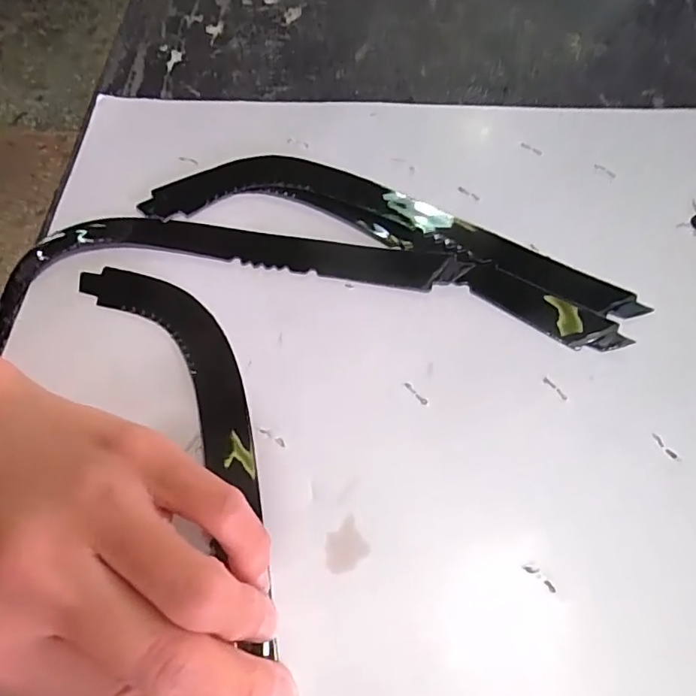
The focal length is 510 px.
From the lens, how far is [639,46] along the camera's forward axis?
11.25 inches

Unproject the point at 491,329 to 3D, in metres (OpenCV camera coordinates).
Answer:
(0.059, -0.008, 0.210)

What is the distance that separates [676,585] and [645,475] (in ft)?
0.12

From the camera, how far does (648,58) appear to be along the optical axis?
0.28 meters

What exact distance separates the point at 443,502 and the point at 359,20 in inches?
10.67

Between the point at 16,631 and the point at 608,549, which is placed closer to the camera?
the point at 16,631

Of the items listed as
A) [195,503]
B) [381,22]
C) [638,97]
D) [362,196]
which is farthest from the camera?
[381,22]

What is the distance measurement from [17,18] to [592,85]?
2.14 metres

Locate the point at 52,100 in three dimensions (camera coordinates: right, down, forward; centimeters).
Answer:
(-84.7, -71.0, 145.6)

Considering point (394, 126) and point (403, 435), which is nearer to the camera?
point (403, 435)

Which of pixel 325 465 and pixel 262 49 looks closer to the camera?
pixel 325 465

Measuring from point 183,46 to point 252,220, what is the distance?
0.464 ft

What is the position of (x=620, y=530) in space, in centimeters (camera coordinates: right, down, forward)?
(9.7, 6.5, 18.2)

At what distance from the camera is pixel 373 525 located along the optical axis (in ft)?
0.59

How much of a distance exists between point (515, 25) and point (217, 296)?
9.28 inches

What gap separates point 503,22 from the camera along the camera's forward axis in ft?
0.96

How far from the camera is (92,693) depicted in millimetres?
127

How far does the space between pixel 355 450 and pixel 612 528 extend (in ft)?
0.32

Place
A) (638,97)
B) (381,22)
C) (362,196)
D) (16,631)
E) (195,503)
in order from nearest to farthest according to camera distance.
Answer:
1. (16,631)
2. (195,503)
3. (362,196)
4. (638,97)
5. (381,22)

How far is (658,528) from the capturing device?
18.1 centimetres

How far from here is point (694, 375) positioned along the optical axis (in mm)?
201

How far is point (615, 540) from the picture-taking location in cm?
18.1

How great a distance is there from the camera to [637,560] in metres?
0.18
